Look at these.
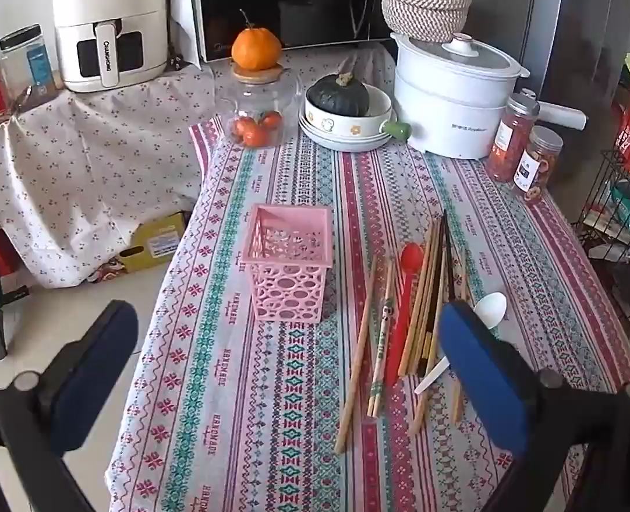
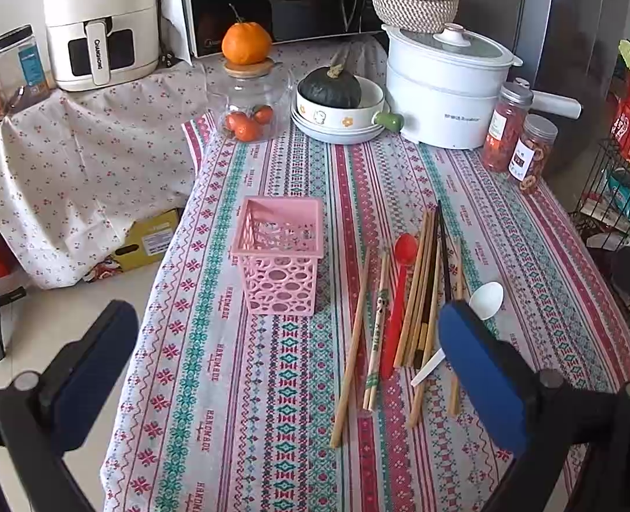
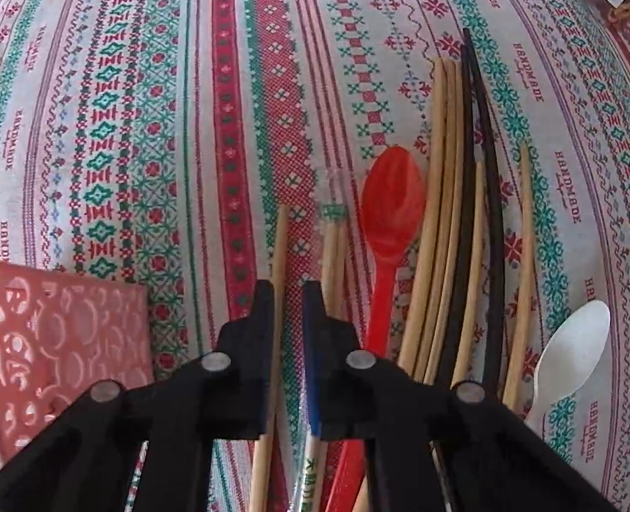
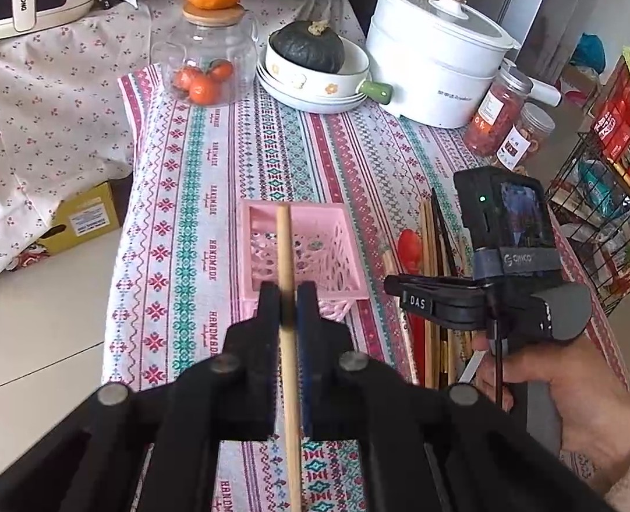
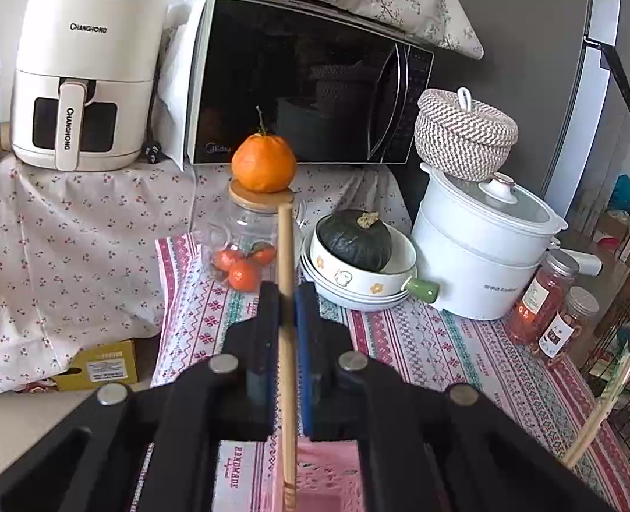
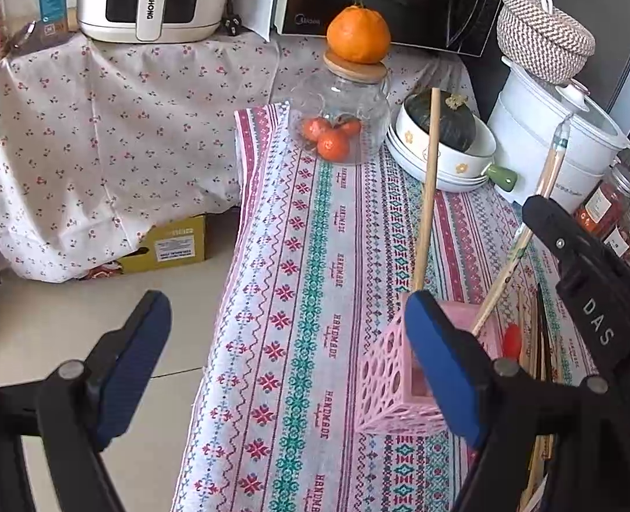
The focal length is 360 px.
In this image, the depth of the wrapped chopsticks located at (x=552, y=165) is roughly 6 in.
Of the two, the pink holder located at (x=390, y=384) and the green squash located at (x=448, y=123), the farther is the green squash.
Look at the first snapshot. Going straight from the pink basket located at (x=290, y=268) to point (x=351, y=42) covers 24 in.
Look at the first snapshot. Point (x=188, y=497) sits 9 in from the camera.
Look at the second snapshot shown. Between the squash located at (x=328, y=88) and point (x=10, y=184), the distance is 25 in.
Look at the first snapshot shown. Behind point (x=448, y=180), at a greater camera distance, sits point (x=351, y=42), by 5 in.
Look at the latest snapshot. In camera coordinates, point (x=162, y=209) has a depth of 21 in.
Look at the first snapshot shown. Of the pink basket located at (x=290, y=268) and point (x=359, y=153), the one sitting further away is point (x=359, y=153).
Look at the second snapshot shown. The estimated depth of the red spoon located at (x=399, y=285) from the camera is 15 in.
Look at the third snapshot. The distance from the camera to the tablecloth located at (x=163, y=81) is 6 in.
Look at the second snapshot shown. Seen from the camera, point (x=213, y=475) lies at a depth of 10 in.
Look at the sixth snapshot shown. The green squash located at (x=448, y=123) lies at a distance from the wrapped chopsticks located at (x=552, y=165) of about 11 in.
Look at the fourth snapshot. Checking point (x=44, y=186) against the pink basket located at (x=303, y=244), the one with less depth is the pink basket located at (x=303, y=244).
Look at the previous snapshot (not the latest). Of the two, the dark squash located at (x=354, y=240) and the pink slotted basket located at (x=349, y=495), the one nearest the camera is the pink slotted basket.
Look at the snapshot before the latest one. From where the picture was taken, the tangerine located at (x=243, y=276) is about 18 in away.
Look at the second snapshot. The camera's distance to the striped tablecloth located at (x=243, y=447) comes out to 11 in.
